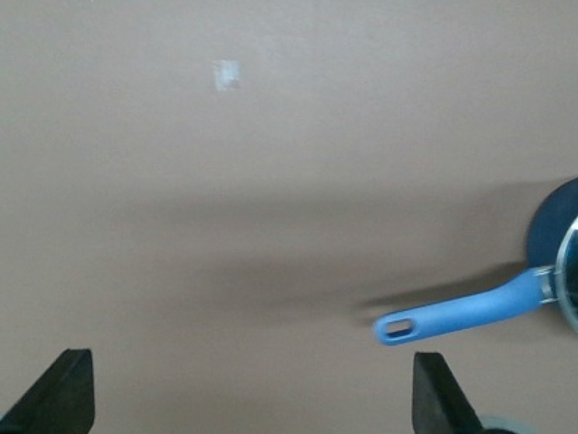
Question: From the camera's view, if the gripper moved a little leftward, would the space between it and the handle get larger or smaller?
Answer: Larger.

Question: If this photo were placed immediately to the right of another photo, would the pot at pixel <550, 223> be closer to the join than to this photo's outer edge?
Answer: No.

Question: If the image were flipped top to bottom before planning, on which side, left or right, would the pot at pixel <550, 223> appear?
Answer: Right.

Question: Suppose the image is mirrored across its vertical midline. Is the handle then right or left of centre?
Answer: Left.

